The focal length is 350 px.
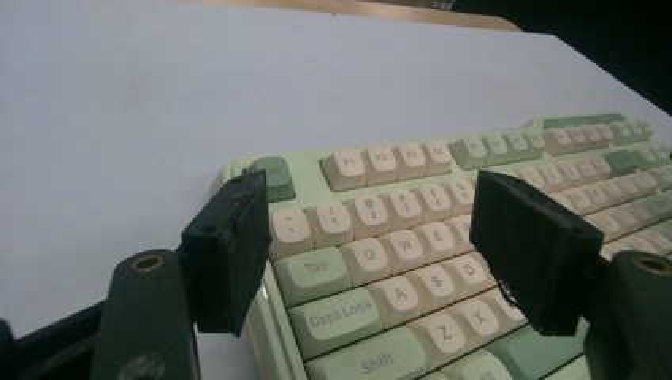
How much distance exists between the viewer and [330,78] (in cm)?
28.6

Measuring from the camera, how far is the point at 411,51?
363 mm

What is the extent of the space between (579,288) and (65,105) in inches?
9.78

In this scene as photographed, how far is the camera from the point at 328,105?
0.26 metres

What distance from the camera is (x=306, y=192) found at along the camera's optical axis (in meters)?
0.16

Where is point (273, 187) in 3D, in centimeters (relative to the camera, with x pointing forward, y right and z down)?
(14.5, -2.6, -0.1)

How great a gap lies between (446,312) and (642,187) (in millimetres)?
202

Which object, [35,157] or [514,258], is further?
[35,157]

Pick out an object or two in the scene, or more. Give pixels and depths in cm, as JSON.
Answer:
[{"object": "keyboard", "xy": [412, 238], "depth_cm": 15.2}]

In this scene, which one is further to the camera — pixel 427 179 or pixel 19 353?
pixel 427 179

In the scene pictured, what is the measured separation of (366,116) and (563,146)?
0.455 ft

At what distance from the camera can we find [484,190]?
0.10m

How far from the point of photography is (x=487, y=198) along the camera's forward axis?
0.10 m

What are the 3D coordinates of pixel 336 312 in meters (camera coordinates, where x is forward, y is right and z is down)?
(0.122, 0.000, 0.043)

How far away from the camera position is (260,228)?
90mm

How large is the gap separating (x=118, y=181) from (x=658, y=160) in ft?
1.21

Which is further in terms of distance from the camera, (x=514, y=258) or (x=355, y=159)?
(x=355, y=159)

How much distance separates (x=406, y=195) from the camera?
0.16 meters
